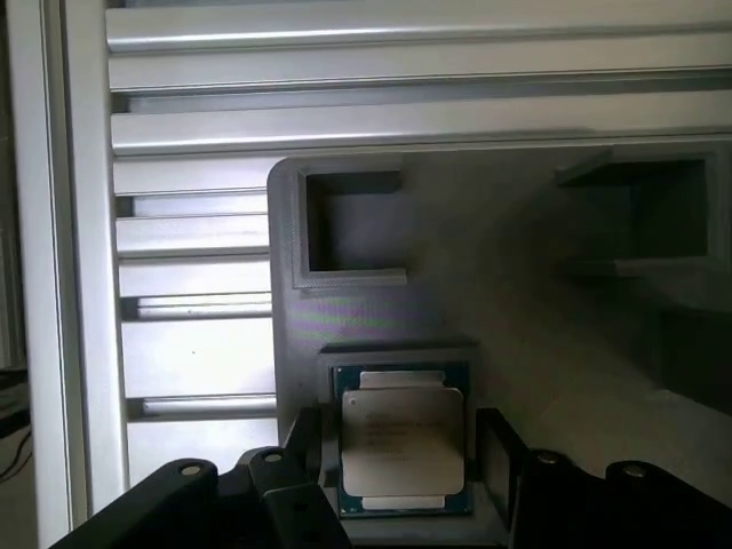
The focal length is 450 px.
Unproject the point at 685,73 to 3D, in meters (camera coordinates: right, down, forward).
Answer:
(0.122, -0.078, 0.169)

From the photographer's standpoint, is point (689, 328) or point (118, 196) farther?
point (118, 196)

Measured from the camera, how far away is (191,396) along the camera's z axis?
0.17m

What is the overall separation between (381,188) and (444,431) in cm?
8.5

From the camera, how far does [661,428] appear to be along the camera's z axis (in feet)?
0.55

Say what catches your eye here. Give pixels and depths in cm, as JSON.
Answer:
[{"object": "cpu", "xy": [404, 452], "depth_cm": 15.1}]

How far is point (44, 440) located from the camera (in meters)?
0.17

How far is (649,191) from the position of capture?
0.15m

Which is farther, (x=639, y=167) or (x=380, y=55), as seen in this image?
(x=380, y=55)

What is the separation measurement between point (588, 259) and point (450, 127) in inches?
2.78

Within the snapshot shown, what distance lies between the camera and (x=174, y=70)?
170 millimetres

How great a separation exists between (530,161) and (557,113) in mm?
24

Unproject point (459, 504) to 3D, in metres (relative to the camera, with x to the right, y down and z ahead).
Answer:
(0.033, 0.078, 0.155)

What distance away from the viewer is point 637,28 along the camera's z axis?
16.8 cm

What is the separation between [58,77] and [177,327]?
0.348 ft

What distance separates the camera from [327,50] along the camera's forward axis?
16.9cm

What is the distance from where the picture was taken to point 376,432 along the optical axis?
0.497ft
